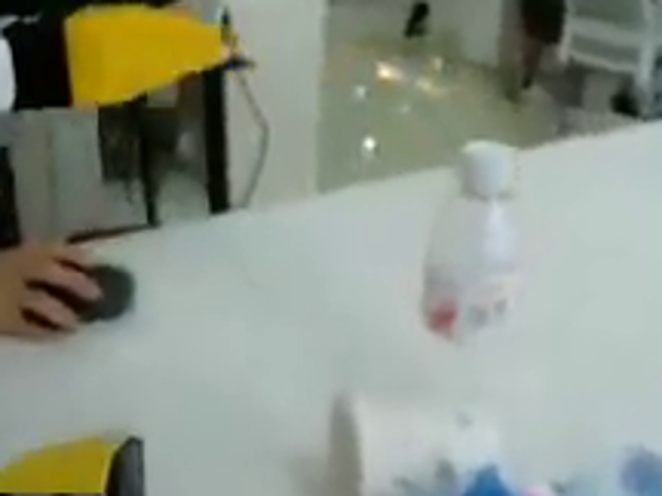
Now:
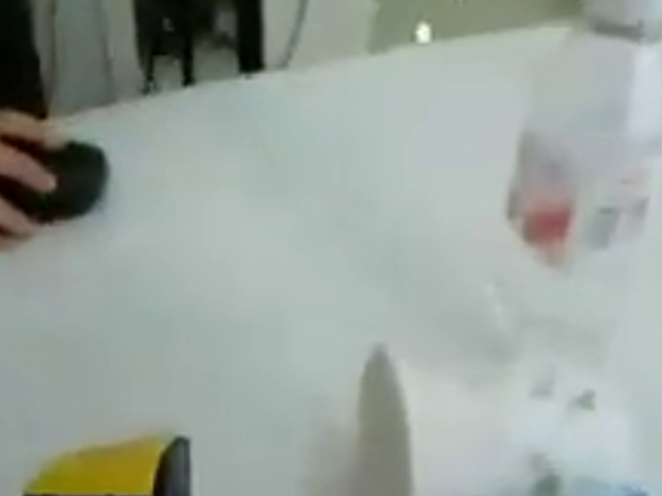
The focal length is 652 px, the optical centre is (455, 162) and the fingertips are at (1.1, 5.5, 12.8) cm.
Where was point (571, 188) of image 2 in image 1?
[455, 294]
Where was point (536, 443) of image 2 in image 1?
[438, 445]
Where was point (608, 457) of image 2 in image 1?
[484, 456]
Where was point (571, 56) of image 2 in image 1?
[452, 219]
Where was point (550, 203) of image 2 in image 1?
[443, 304]
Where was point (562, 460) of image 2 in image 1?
[456, 456]
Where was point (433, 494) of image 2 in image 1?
[376, 478]
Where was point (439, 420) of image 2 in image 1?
[380, 432]
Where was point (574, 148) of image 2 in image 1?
[454, 271]
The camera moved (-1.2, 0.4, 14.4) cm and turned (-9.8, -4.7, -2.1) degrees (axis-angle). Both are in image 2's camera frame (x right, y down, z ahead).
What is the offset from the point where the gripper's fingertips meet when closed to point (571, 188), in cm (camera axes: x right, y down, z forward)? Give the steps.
In image 1: (455, 294)
Lens distortion: small
With the camera's turn undone = (455, 294) rotated by (9.8, 4.7, 2.1) degrees = (505, 182)
Disparity in x = 505 - 571 = -66 px
Pixels from centre = 505 - 455 = 50 px
Depth = (focal length * move right - pixels from centre * move ahead) / disparity = (652 * (-1.2) - 50 * 14.4) / (-66) = (-782.4 - 720) / (-66) = -1502.4 / (-66) = 22.8 cm
Right of the camera = (x - centre x) * depth / focal length = (571 - 455) * 22.8 / 652 = 4.1 cm
Down from the camera = (y - centre y) * depth / focal length = (188 - 162) * 22.8 / 652 = 0.9 cm
Offset = (right, down, depth) - fingertips = (4.1, 0.9, 22.8) - (1.1, 5.5, 12.8) = (3.0, -4.6, 10.0) cm
Would closing now pinch that exact spot? no
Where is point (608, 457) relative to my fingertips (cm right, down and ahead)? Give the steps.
In image 1: (484, 456)
Lens distortion: significant, but it mostly cancels in the depth
With the camera's turn undone = (484, 456) rotated by (9.8, 4.7, 2.1) degrees = (526, 333)
Disparity in y = 333 - 457 = -124 px
Pixels from centre = 333 - 162 = 171 px
Depth = (focal length * move down - pixels from centre * move ahead) / disparity = (652 * 0.4 - 171 * 14.4) / (-124) = (260.8 - 2462.4) / (-124) = -2201.6 / (-124) = 17.8 cm
Right of the camera ~ 4.6 cm
Down from the camera ~ 9.0 cm
Offset = (right, down, depth) - fingertips = (4.6, 9.0, 17.8) - (1.1, 5.5, 12.8) = (3.5, 3.5, 5.0) cm
Would closing now pinch that exact spot? no
